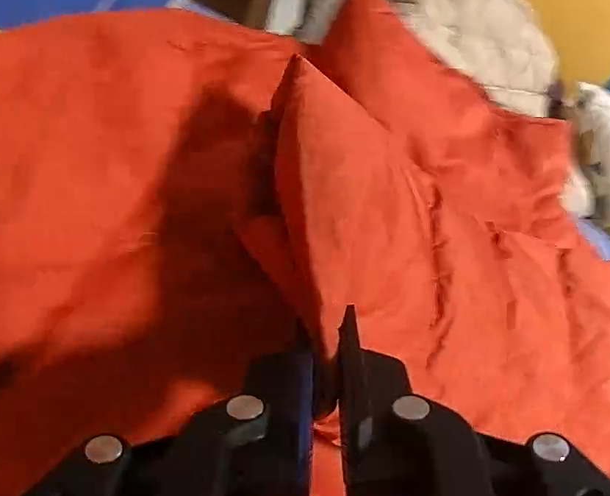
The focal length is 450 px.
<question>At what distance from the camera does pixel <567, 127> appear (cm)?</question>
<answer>Roughly 32.2 cm.</answer>
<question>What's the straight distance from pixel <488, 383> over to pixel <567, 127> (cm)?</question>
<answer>Roughly 24.8 cm.</answer>
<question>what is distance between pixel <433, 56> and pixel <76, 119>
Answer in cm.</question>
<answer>Roughly 21.3 cm.</answer>
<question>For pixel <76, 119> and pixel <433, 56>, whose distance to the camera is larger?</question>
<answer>Pixel <433, 56>.</answer>
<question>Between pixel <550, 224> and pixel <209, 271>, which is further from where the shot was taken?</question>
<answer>Pixel <550, 224>.</answer>
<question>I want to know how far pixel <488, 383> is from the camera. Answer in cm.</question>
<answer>Roughly 19.0 cm.</answer>
